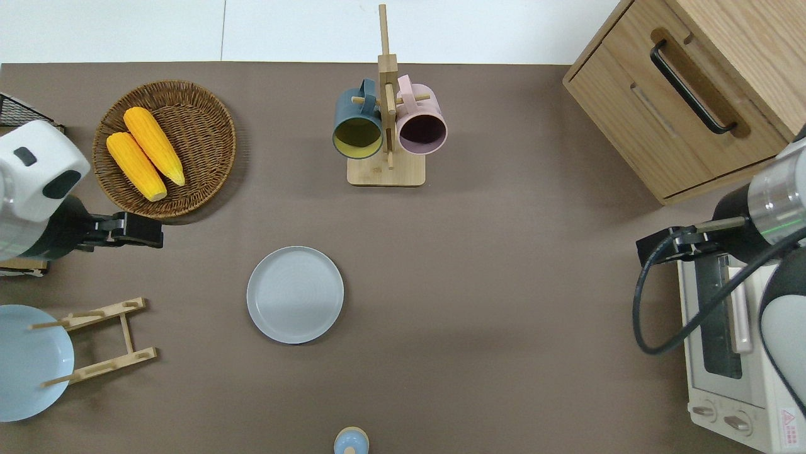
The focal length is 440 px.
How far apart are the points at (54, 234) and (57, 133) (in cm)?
9.5
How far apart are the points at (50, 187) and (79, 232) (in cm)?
7.9
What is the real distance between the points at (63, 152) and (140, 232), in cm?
12.4
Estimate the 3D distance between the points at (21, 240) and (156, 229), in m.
0.142
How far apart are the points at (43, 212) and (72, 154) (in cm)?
5.8
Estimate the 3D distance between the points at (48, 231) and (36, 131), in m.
0.092
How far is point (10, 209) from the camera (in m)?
0.359
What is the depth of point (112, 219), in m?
0.498
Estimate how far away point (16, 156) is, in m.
0.378
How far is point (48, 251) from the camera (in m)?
0.426
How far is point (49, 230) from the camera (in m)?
0.410
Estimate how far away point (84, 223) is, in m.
0.448
